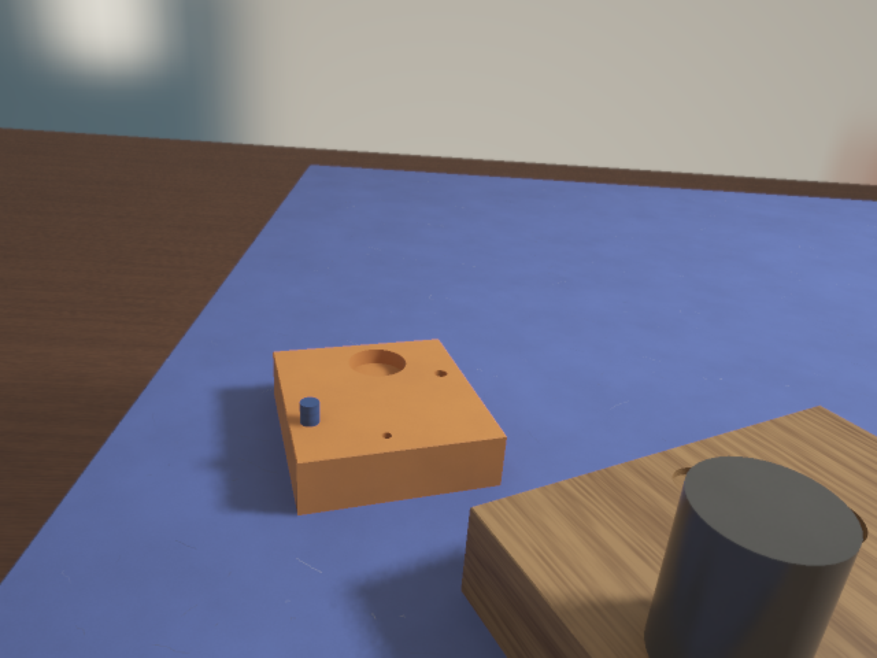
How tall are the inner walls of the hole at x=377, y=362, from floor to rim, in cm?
1
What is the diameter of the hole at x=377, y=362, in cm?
3
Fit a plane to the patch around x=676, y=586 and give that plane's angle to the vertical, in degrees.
0
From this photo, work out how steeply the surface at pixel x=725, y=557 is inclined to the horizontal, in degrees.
90
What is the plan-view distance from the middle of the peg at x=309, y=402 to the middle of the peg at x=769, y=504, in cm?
19
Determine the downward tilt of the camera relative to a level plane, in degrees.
25
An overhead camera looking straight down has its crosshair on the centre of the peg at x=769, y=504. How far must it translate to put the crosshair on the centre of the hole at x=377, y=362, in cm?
22
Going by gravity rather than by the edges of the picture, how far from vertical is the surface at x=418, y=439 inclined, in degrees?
89
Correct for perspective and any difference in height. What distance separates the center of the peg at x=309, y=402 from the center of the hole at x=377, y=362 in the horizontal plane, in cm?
7
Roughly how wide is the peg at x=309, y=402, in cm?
1
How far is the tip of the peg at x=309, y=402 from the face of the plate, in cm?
1
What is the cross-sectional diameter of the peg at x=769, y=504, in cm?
4
